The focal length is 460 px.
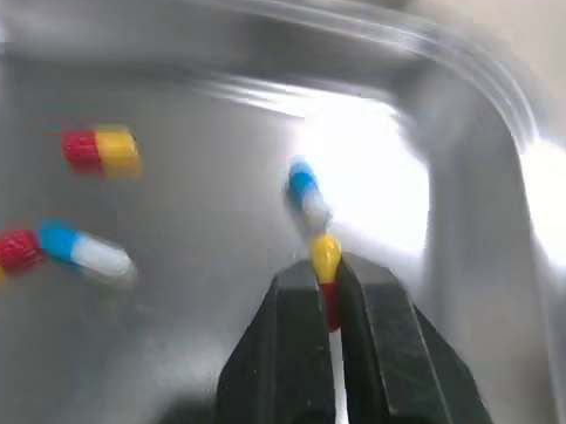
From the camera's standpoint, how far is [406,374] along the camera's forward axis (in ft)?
0.199

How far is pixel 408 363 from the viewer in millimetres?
62

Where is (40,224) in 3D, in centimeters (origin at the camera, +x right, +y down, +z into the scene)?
(-6.3, 0.3, 12.0)

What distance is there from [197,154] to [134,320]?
0.171ft

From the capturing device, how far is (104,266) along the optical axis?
11.6 cm

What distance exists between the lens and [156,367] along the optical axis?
0.105 metres

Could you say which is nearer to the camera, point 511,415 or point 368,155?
point 511,415

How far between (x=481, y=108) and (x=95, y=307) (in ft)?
0.397

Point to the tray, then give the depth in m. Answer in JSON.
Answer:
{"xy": [497, 124], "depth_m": 0.133}

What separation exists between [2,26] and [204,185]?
87mm

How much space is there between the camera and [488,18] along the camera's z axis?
7.19 inches

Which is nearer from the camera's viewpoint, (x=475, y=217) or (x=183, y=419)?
(x=183, y=419)

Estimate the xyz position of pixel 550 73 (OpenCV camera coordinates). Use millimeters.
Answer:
(99, -52, 171)

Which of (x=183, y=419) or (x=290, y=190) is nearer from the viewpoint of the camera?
(x=183, y=419)

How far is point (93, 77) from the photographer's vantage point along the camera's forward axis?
0.484ft

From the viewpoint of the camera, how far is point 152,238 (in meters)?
0.122

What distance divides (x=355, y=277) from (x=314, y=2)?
0.104 metres

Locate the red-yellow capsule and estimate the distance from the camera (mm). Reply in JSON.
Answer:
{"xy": [324, 266], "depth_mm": 100}

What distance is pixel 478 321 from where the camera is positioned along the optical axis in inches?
4.31
